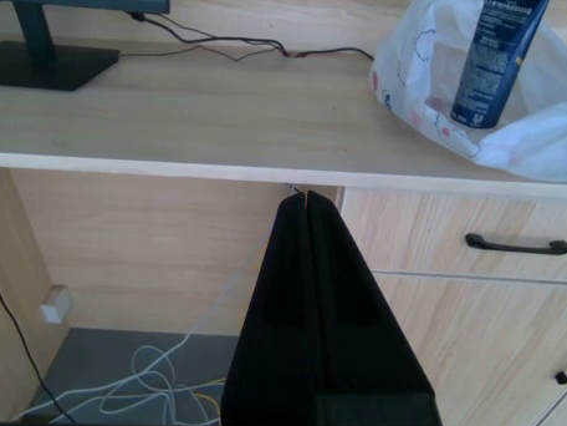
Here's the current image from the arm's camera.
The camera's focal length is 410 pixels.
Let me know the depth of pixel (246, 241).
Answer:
44.9 inches.
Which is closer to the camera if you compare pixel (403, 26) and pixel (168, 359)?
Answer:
Pixel (403, 26).
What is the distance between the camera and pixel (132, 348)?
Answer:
51.4 inches.
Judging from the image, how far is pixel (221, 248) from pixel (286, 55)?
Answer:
22.4 inches.
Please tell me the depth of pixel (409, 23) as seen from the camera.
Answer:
21.8 inches.
